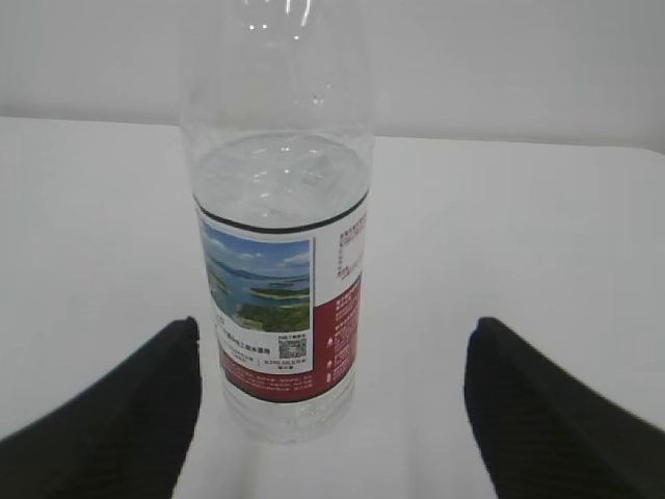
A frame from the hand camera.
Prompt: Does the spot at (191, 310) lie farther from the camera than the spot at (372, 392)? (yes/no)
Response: Yes.

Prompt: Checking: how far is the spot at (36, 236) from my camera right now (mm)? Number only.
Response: 343

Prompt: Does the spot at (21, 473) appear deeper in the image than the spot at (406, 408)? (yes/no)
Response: No.

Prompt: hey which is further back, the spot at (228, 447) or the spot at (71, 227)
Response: spot at (71, 227)

